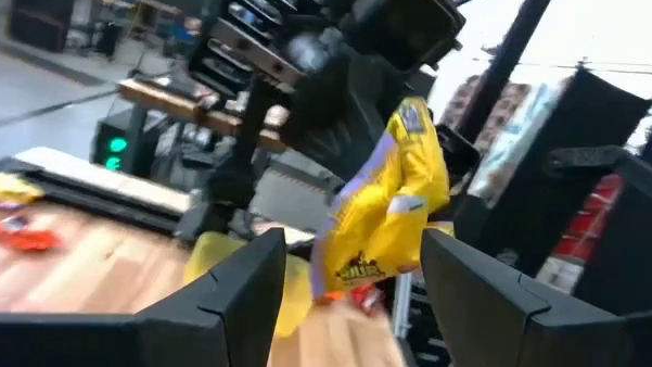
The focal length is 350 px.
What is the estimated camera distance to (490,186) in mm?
2755

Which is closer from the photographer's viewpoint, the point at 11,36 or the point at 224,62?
the point at 224,62

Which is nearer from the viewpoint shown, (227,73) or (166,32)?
(227,73)

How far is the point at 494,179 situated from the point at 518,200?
0.63 m

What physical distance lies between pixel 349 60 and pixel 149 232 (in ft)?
1.89

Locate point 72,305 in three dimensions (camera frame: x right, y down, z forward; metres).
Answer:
(-0.317, 0.152, 0.433)

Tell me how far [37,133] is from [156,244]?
2861 mm

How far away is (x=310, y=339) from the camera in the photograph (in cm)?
54.3

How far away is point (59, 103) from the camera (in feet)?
10.98

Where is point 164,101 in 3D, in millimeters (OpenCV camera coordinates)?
(-719, -365, 1559)

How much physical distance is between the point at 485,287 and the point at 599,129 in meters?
2.47

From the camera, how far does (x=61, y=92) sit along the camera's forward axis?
11.851ft

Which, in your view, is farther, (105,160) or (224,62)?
(105,160)

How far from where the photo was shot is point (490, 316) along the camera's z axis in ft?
0.23

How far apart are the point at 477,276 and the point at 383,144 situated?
77mm

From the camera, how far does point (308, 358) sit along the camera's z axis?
0.50 meters

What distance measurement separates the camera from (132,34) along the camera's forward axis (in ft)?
16.32

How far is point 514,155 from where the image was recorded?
2650 mm

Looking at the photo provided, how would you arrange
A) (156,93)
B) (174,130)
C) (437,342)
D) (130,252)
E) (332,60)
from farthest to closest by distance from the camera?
(174,130)
(156,93)
(437,342)
(130,252)
(332,60)

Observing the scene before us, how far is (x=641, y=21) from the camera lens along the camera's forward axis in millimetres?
2840

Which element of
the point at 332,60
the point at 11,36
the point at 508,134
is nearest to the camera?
the point at 332,60

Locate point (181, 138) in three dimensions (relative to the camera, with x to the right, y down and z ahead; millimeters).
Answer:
(-1133, -354, 2755)

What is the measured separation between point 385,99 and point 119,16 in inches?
234.91
